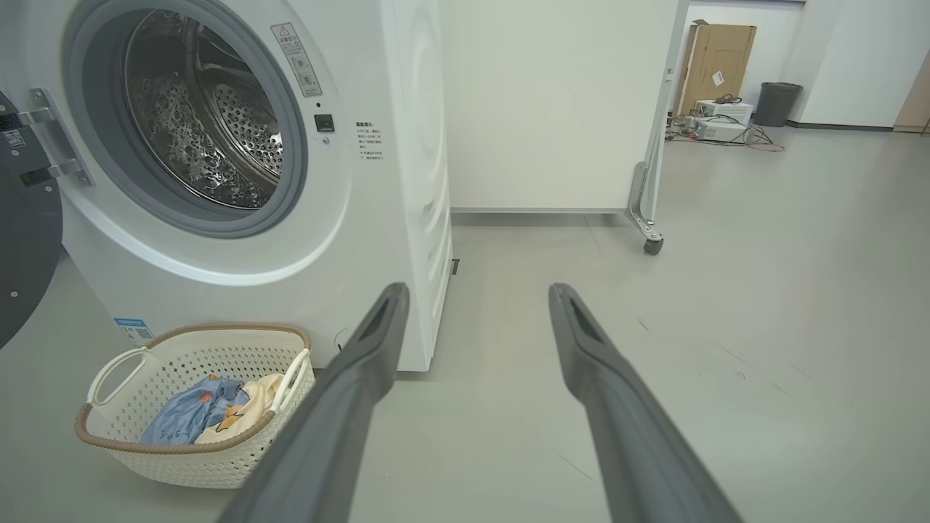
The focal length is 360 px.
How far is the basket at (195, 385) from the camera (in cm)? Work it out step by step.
Real size ≈ 25.5 cm
Opposite edges: (195, 325), (195, 487)
Apparent size = 487 − 325 = 162 px
Distance from the camera = focal length × real size ÷ apparent size = 360 × 25.5 ÷ 162 = 56.7 cm
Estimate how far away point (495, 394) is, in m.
0.649
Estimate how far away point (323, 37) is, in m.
0.374
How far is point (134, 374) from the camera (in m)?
0.533
